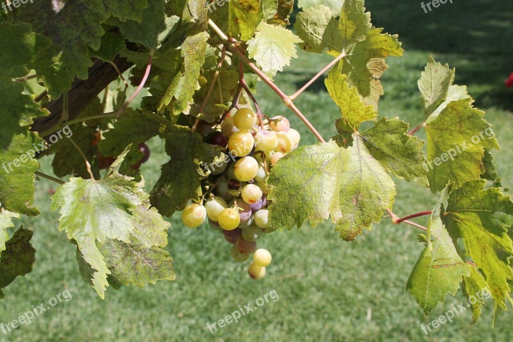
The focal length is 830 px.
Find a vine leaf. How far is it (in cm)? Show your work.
Pixel: (113, 228)
Edge pixels: (77, 178), (152, 282)
Apparent size = √((152 - 77)² + (282 - 178)²) = 128 px
True size ≈ 10.5 cm
Distance = focal length × true size / apparent size = 830 × 10.5 / 128 = 68.1 cm
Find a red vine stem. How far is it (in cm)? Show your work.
Pixel: (265, 78)
Edge pixels: (208, 19), (325, 141)
Apparent size = √((325 - 208)² + (141 - 19)²) = 169 px
True size ≈ 14.3 cm
Distance = focal length × true size / apparent size = 830 × 14.3 / 169 = 70.2 cm
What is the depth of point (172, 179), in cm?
72.0
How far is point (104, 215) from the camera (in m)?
0.67
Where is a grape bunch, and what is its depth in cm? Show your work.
Pixel: (243, 183)
Edge pixels: (233, 258), (256, 114)
Apparent size = √((256 - 233)² + (258 - 114)²) = 146 px
True size ≈ 13.2 cm
Distance = focal length × true size / apparent size = 830 × 13.2 / 146 = 75.0 cm
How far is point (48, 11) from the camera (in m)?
0.63
